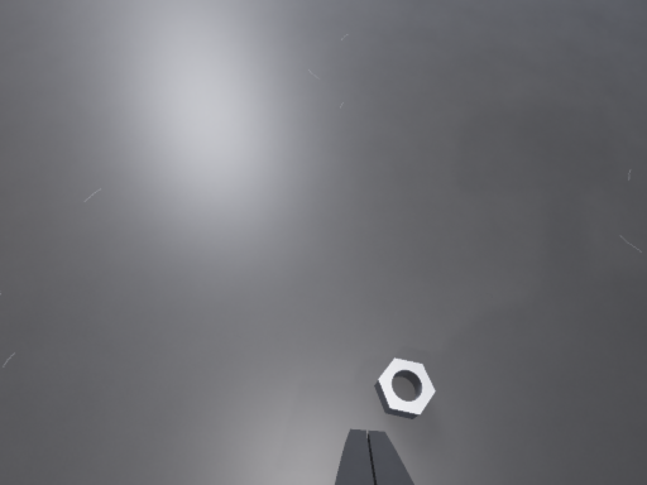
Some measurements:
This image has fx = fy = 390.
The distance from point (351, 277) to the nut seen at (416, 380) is six centimetres.
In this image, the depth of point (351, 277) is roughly nineteen centimetres.
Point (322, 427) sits fifteen centimetres from the camera.
